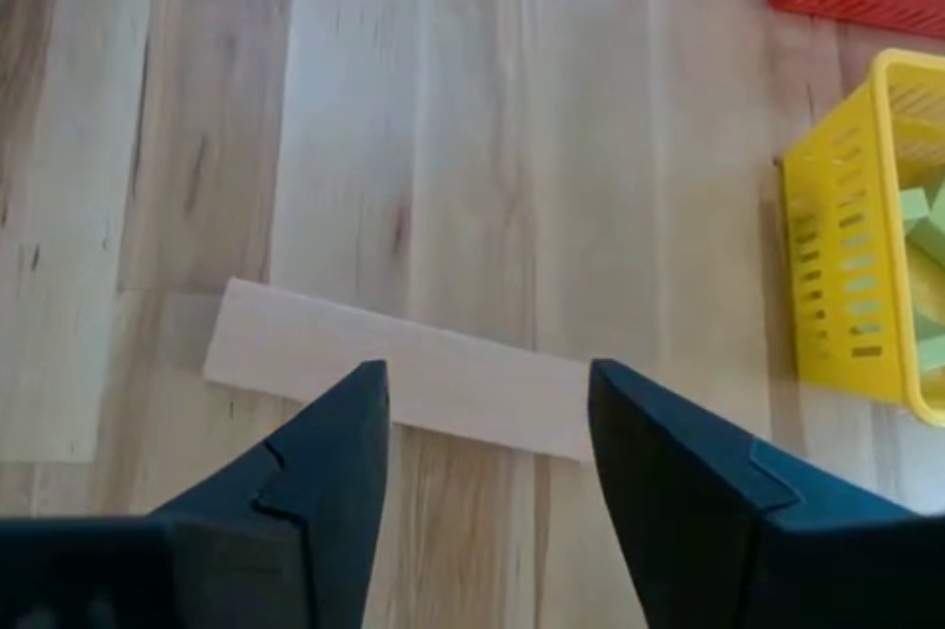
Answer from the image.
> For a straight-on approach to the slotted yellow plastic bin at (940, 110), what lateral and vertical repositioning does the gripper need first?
right 0.167 m, up 0.034 m
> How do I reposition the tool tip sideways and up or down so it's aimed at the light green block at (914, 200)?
right 0.158 m, up 0.004 m
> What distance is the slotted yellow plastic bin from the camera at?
0.221 m
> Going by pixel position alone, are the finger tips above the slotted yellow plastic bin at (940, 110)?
no
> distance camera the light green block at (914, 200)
0.220 m
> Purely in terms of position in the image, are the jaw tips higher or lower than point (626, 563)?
higher
